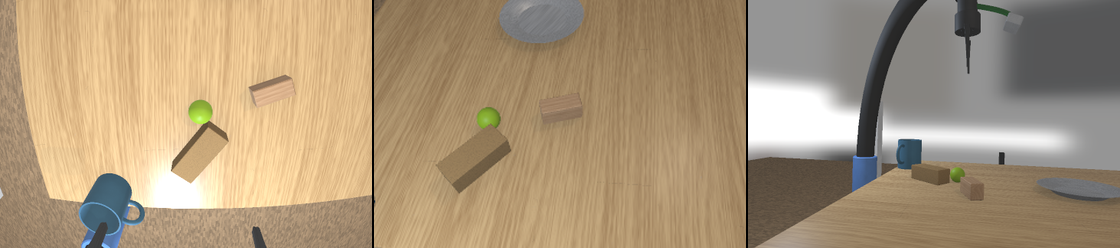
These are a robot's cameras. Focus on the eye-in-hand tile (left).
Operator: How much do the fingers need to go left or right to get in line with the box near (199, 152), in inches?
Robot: 0.6 in to the right
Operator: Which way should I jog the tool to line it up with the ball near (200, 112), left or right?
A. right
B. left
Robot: A
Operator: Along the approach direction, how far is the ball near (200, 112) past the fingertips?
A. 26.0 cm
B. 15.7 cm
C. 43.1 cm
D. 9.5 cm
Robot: A
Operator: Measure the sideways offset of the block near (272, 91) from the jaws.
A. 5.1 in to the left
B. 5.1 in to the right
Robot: B
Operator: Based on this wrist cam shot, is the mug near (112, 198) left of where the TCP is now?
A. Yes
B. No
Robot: A
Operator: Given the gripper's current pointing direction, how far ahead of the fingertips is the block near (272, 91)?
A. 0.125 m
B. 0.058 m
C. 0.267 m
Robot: C
